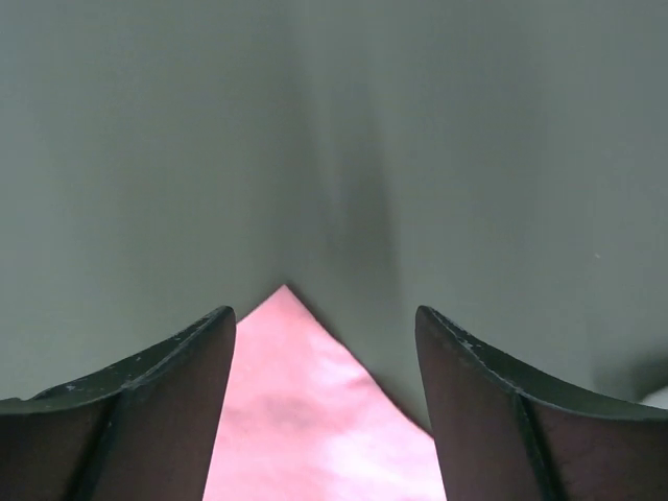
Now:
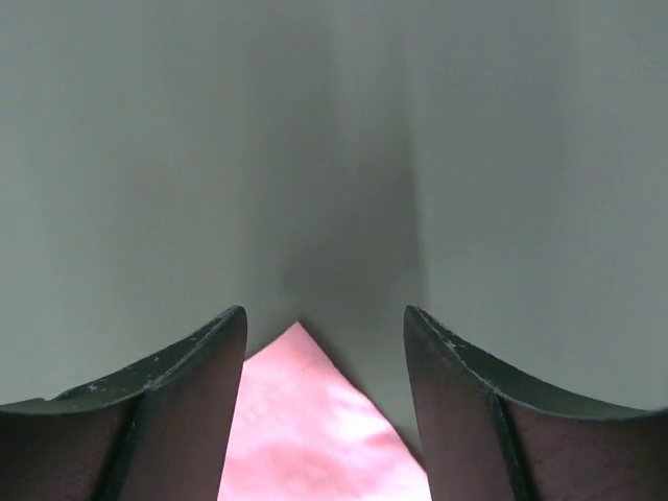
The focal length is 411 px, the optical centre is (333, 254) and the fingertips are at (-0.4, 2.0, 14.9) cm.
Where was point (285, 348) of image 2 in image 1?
[274, 307]
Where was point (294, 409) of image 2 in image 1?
[285, 360]
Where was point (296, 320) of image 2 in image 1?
[283, 283]
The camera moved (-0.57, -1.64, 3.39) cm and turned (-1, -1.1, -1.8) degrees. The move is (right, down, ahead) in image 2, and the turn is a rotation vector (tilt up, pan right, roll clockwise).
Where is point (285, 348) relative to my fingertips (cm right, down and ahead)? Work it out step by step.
In image 1: (274, 307)
Lens distortion: small
Corrected for the turn = (274, 307) rotated by (1, 1.1, 1.8) degrees = (281, 298)
Parallax in y = 298 - 348 = -50 px
Pixels from centre = 298 - 254 = 44 px
Depth = (focal length * move down - pixels from centre * move ahead) / parallax = (411 * (-1.64) - 44 * 3.39) / (-50) = (-674.04 - 149.16) / (-50) = -823.2 / (-50) = 16.5 cm
Right of the camera = (x - centre x) * depth / focal length = (285 - 333) * 16.5 / 411 = -1.9 cm
Down from the camera = (y - centre y) * depth / focal length = (348 - 254) * 16.5 / 411 = 3.8 cm
From the fingertips = (right, down, depth) - fingertips = (-1.9, 3.8, 16.5) - (-0.4, 2.0, 14.9) = (-1.5, 1.8, 1.6) cm
Would the fingertips close on that exact spot? no
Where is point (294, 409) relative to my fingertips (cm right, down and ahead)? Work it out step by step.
In image 1: (285, 360)
Lens distortion: small
Corrected for the turn = (285, 360) rotated by (1, 1.1, 1.8) degrees = (290, 351)
Parallax in y = 351 - 409 = -58 px
Pixels from centre = 351 - 254 = 97 px
Depth = (focal length * move down - pixels from centre * move ahead) / parallax = (411 * (-1.64) - 97 * 3.39) / (-58) = (-674.04 - 328.83) / (-58) = -1002.87 / (-58) = 17.3 cm
Right of the camera = (x - centre x) * depth / focal length = (294 - 333) * 17.3 / 411 = -1.6 cm
Down from the camera = (y - centre y) * depth / focal length = (409 - 254) * 17.3 / 411 = 6.5 cm
From the fingertips = (right, down, depth) - fingertips = (-1.6, 6.5, 17.3) - (-0.4, 2.0, 14.9) = (-1.2, 4.5, 2.4) cm
Would the fingertips close on that exact spot? no
